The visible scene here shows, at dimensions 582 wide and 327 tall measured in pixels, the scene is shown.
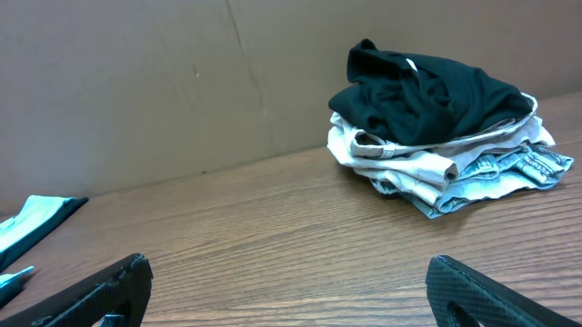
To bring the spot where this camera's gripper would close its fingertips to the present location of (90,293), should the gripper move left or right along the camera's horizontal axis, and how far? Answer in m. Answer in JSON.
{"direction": "left", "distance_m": 0.045}

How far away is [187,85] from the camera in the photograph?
574 millimetres

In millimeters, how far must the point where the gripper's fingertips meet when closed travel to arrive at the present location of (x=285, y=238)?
311

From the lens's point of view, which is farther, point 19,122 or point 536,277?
point 19,122

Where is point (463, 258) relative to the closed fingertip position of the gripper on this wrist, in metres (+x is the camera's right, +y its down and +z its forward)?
(0.176, 0.062, 0.199)

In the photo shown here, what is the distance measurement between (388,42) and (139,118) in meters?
0.514

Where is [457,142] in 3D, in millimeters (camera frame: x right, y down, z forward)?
(196, -23, 338)

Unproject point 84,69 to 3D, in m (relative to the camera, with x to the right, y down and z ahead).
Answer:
(-0.396, -0.180, 0.566)

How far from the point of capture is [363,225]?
1.238 feet

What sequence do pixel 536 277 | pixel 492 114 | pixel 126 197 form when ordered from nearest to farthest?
pixel 536 277 < pixel 492 114 < pixel 126 197

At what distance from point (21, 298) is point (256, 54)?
21.27 inches

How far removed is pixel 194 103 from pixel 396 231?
0.446 metres

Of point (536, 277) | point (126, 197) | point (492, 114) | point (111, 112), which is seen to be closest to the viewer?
point (536, 277)

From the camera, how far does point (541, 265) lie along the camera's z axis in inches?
10.41

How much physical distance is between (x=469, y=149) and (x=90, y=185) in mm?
803

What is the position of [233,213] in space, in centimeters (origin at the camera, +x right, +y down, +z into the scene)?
(-9.1, 8.6, 49.1)

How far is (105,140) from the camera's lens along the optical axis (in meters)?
0.652

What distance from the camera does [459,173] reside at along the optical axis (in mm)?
354

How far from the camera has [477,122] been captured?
334 mm

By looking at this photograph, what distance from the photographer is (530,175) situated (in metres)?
0.342

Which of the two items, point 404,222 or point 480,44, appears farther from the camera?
point 480,44

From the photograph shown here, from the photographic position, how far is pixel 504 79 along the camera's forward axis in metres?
0.539

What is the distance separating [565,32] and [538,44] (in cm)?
3.9

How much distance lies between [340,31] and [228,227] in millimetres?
381

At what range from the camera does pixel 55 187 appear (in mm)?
734

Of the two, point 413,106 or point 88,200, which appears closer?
point 413,106

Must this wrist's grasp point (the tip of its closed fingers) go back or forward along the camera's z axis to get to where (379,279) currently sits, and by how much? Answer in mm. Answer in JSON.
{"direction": "forward", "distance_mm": 206}
